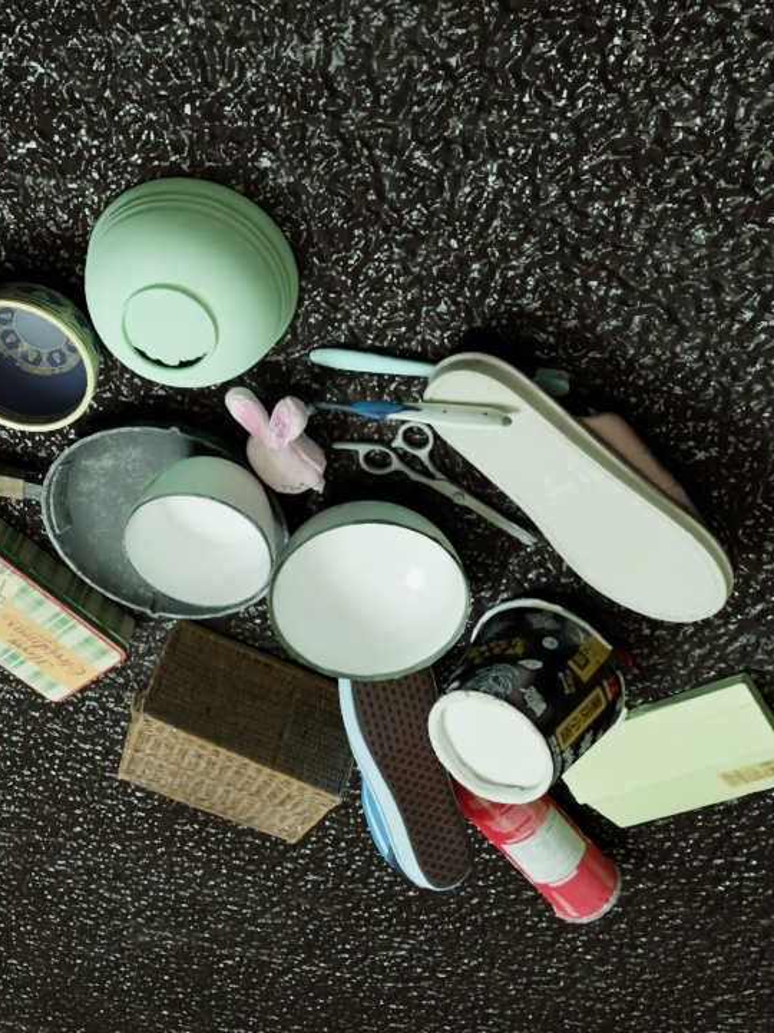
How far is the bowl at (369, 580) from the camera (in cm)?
102.0
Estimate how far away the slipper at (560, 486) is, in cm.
92.3
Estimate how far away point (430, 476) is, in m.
0.988
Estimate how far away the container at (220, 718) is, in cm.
116.6
